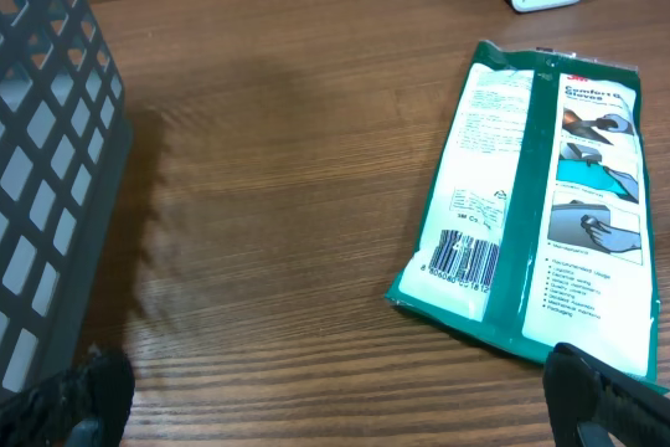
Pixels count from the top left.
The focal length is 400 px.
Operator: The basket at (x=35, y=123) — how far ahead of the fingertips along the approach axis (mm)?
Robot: 137 mm.
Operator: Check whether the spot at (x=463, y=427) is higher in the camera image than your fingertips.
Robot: No.
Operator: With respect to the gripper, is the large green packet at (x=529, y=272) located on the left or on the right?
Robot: Right, as far as I can tell.
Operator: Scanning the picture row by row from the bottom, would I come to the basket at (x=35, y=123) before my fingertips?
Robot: No.
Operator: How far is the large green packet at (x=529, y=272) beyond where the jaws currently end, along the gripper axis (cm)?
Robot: Something like 12.1 cm.
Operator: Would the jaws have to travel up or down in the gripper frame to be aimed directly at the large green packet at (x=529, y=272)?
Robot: You'd move down.
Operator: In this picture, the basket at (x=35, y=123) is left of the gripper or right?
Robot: The basket at (x=35, y=123)? left.
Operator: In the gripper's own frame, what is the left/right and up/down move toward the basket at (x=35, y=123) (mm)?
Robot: Move the gripper 159 mm left and 28 mm up.
